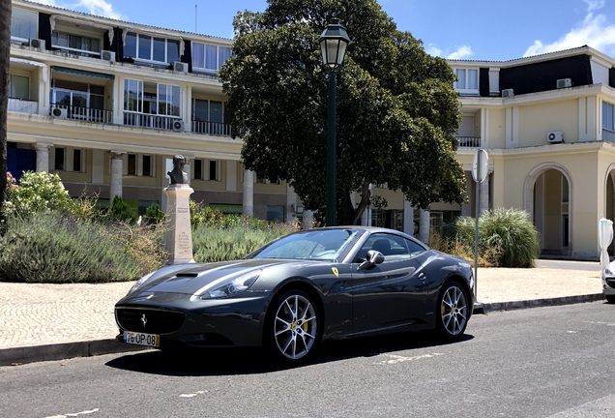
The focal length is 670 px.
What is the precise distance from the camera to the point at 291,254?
7.77 m

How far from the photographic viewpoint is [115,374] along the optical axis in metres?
6.36

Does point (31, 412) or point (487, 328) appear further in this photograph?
point (487, 328)

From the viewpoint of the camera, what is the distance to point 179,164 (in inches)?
584

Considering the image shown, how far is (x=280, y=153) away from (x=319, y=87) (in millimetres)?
2778

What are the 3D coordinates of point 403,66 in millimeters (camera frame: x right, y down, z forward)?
(3516, -5212, 24406)

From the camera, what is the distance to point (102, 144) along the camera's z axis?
111 feet

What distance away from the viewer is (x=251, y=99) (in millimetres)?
22297

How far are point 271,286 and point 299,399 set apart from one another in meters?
1.41

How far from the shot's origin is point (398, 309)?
7.80m

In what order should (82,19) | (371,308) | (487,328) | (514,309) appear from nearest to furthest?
(371,308), (487,328), (514,309), (82,19)

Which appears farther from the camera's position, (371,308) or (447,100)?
(447,100)

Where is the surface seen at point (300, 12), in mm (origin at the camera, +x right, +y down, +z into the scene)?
(-257, -6974, 23672)

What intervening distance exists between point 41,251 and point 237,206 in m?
28.2

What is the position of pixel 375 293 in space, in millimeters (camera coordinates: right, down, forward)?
(765, 950, 7500)

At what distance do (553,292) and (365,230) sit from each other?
873 cm

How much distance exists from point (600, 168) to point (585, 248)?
4718 mm

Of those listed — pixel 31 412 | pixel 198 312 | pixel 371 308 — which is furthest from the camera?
pixel 371 308

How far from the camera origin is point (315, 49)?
2219 cm

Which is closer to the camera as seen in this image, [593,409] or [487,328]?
[593,409]

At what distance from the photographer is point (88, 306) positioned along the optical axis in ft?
34.1

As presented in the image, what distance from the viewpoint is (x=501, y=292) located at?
14766mm

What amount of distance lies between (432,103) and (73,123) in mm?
18351
